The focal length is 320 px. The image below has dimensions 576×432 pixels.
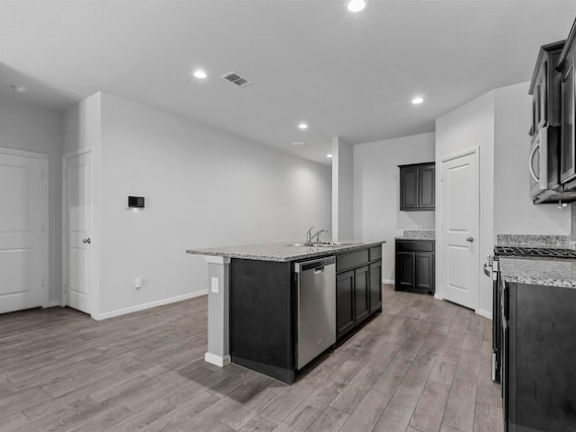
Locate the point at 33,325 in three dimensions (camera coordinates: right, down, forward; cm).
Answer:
(-296, 127, 381)

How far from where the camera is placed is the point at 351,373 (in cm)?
252

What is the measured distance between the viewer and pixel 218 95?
4.13m

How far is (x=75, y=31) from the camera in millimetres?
2746

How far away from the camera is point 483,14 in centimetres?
250

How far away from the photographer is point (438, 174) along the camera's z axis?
4900 mm

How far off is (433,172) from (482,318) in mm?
2454

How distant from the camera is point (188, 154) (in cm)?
511

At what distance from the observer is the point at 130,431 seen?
1.84 metres

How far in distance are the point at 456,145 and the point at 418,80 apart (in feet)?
4.50

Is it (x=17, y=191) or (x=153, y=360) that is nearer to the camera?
(x=153, y=360)

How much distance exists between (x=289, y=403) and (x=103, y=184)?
339cm

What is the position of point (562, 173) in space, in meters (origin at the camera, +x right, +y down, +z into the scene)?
(1.60, -0.25, 1.86)

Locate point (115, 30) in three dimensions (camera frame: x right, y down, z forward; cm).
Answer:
(-144, -155, 273)

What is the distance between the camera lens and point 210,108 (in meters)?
4.61

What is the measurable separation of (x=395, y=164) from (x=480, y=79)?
262cm

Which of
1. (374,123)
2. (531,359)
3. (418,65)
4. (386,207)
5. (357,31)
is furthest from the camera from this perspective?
(386,207)

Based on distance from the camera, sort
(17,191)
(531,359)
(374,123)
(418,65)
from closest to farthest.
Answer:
(531,359), (418,65), (17,191), (374,123)

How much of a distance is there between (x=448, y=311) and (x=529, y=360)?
3.16 meters

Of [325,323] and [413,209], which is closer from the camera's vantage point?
[325,323]

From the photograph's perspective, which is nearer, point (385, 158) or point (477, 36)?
point (477, 36)

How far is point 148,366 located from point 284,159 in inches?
213

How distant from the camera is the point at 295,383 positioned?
2373mm
